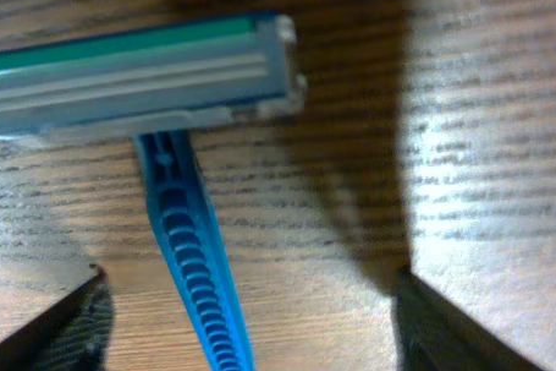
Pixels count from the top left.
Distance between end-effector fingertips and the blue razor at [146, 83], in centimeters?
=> 7 centimeters
